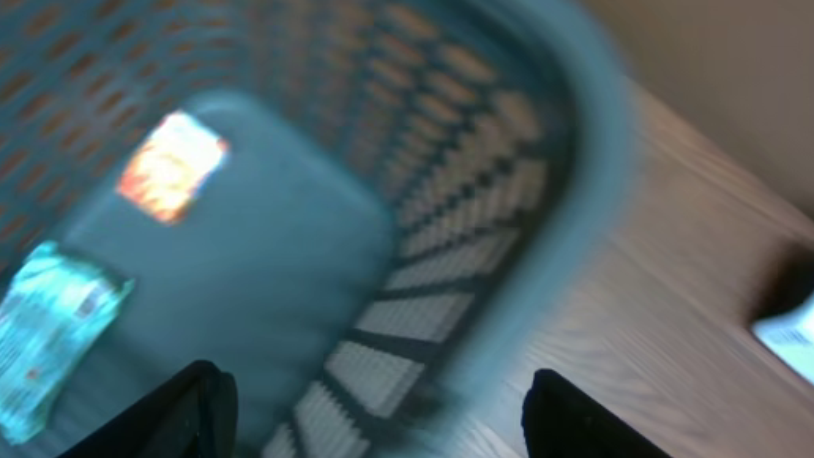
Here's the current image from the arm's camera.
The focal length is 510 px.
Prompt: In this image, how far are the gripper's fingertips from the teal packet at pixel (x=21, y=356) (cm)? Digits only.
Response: 36.2

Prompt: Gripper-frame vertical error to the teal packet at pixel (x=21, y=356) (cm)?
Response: 17.4 down

